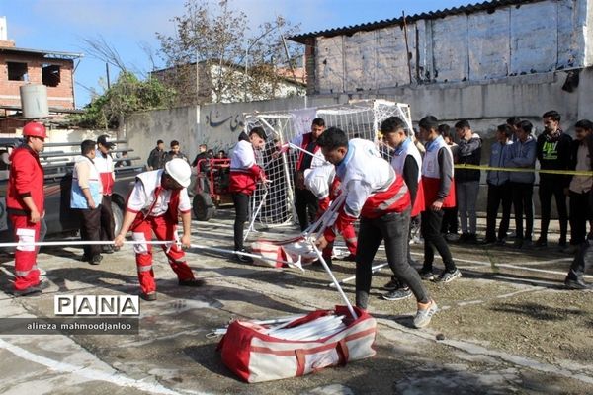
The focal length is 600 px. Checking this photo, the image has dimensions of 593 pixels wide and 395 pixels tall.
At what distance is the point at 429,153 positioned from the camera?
257 inches

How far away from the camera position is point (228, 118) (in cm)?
1878

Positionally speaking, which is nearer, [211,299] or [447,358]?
[447,358]

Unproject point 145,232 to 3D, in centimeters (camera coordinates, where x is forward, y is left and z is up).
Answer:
(609, 152, -35)

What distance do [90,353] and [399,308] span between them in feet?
8.94

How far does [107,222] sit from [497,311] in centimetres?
566

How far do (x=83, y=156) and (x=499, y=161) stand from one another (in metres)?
5.95

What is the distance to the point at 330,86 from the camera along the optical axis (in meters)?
17.4

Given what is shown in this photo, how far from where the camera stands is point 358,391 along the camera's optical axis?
12.5ft

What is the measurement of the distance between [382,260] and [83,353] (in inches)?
165

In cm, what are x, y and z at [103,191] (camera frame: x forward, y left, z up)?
(869, 278, 9)

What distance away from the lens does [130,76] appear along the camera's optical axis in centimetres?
2519

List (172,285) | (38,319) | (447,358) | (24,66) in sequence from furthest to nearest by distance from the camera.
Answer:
(24,66)
(172,285)
(38,319)
(447,358)

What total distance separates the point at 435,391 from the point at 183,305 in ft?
9.49

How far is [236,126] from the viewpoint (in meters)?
18.5

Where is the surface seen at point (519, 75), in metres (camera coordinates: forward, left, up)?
(12.97, -4.79, 2.62)

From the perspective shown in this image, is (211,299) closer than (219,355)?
No

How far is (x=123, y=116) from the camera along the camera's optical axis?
23797mm

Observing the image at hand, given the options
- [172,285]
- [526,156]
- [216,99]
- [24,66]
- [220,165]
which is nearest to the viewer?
[172,285]

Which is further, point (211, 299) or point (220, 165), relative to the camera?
point (220, 165)

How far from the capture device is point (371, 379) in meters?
3.99

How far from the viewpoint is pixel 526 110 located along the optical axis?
12.0m

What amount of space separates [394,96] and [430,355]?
1053cm
